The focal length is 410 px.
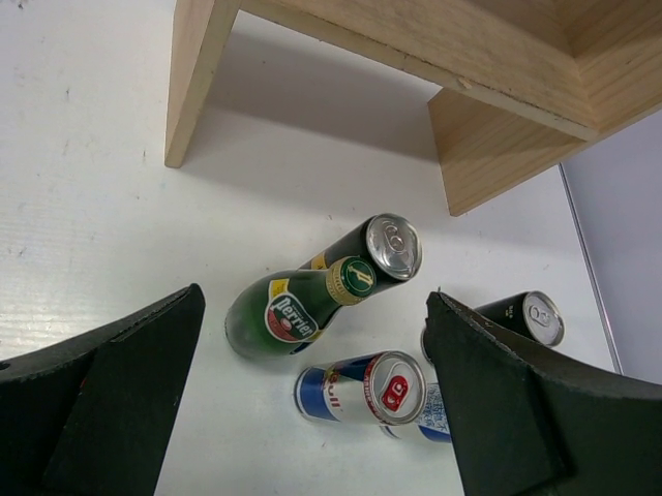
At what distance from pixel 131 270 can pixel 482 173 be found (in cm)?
43.7

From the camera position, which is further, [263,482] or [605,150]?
[605,150]

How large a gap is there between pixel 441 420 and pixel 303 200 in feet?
0.877

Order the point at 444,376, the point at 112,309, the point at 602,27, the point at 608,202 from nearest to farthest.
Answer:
the point at 444,376
the point at 112,309
the point at 602,27
the point at 608,202

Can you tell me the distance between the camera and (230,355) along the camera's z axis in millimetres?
371

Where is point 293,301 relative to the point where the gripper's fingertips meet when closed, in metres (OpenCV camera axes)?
(-0.019, 0.017, 0.127)

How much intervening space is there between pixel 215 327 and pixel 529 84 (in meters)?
0.364

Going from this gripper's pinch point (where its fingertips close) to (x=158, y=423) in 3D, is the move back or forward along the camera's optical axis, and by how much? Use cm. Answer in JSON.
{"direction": "back", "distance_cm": 3.5}

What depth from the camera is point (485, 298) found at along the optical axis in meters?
0.563

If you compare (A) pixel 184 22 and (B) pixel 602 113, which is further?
(B) pixel 602 113

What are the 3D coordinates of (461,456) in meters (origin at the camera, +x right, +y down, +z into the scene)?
(0.036, 0.056, 0.109)

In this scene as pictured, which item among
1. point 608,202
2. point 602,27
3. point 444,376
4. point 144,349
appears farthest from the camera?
point 608,202

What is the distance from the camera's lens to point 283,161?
0.471 m

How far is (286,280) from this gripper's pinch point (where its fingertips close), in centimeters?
14.5

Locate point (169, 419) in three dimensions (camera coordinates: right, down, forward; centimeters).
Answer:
(-4.9, 5.1, 12.2)

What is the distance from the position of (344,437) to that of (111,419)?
34.9cm

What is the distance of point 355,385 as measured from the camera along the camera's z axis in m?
0.298

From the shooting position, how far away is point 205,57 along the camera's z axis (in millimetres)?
275

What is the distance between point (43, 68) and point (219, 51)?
21.9cm

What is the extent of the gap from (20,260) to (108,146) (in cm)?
12.8

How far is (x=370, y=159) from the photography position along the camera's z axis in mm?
540

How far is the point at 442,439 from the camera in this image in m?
0.350

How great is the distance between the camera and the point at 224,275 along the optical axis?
15.47 inches

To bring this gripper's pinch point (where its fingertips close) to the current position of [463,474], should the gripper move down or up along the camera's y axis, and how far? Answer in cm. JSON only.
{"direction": "down", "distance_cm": 4.3}

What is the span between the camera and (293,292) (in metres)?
0.278

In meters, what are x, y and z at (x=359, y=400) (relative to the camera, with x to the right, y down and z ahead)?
(0.022, 0.108, 0.292)

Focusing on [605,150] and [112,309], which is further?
[605,150]
